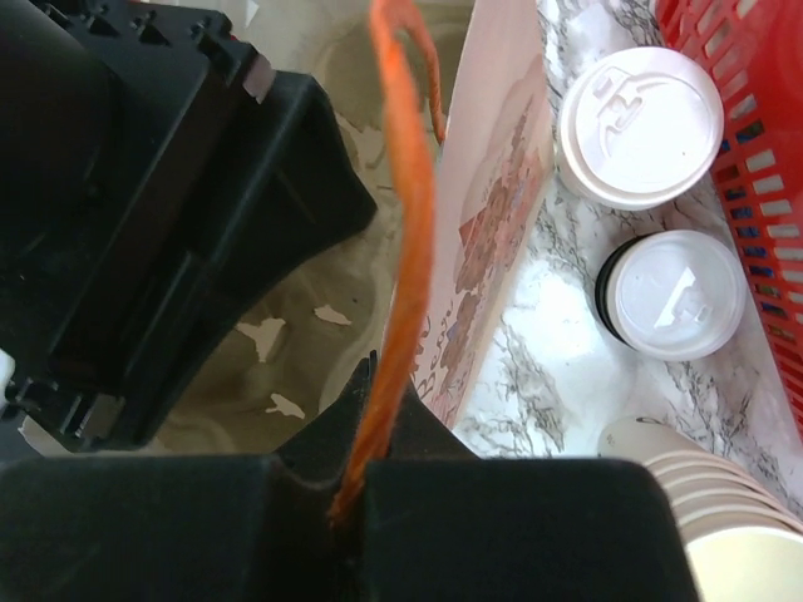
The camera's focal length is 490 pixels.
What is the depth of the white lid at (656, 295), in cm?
34.4
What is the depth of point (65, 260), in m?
0.10
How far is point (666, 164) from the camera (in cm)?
27.6
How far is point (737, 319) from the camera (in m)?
0.35
